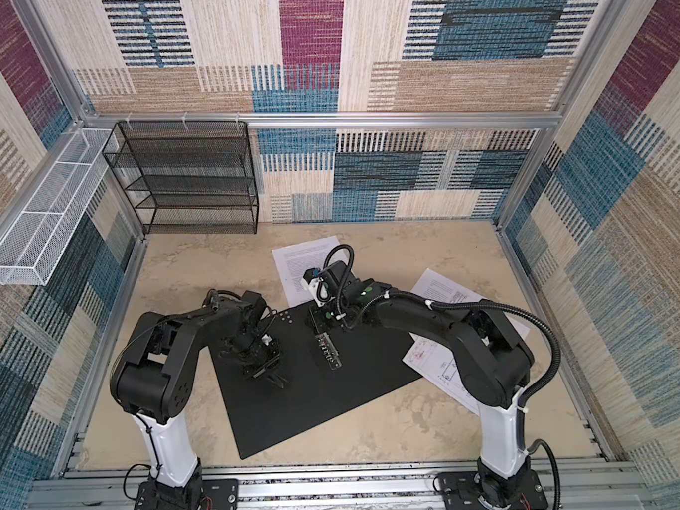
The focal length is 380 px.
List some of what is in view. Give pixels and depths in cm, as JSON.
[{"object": "aluminium front rail", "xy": [267, 497], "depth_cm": 76.1}]
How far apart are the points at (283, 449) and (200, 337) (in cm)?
42.1
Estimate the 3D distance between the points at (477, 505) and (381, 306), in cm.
45.0
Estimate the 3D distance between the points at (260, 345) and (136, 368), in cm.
33.8
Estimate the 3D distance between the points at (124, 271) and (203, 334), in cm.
77.8
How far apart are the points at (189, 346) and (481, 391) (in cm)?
41.6
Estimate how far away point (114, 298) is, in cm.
111.4
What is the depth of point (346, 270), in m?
0.77
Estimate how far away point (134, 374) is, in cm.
51.0
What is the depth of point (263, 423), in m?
0.84
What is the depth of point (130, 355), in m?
0.52
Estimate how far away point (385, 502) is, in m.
0.75
